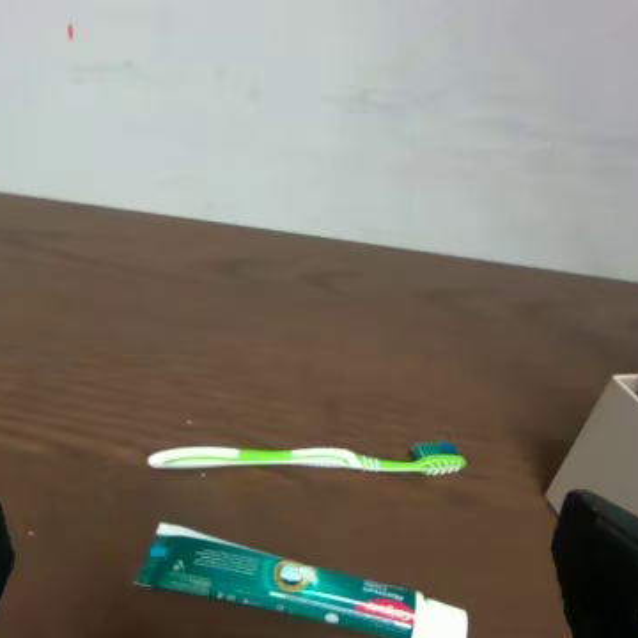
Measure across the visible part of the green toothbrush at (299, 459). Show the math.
Physical size ≈ 18.8 cm
Edges: (149, 459), (463, 459)
Size in the image = 463 - 149 = 314 px
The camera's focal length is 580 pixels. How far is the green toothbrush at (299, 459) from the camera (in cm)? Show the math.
Depth = focal length × physical size / size in the image = 580 × 18.8 / 314 = 34.7 cm
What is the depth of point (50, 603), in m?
0.246
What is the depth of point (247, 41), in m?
0.515
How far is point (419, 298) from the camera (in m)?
0.529
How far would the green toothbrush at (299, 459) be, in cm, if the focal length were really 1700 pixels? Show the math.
Depth = focal length × physical size / size in the image = 1700 × 18.8 / 314 = 101.8 cm
